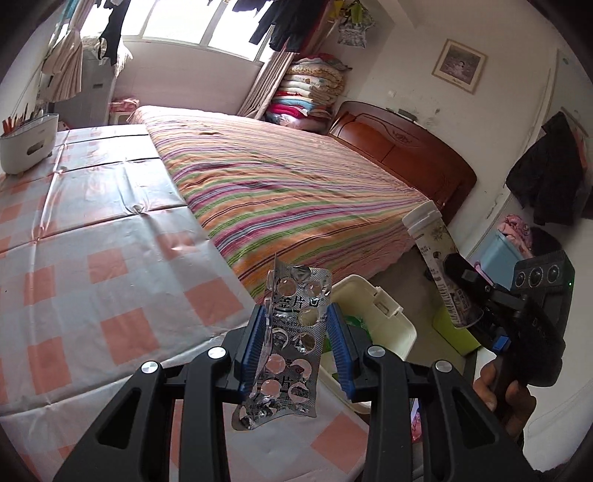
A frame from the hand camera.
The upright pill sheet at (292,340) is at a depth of 0.121 m.
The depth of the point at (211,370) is 0.064 m.
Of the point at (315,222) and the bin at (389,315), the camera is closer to the bin at (389,315).
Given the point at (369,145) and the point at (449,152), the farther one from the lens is the point at (369,145).
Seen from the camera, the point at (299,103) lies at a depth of 2.186 m.
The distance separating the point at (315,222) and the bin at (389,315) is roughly 0.256 m.
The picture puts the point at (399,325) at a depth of 0.369 m.
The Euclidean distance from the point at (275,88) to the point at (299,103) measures 0.422 m.
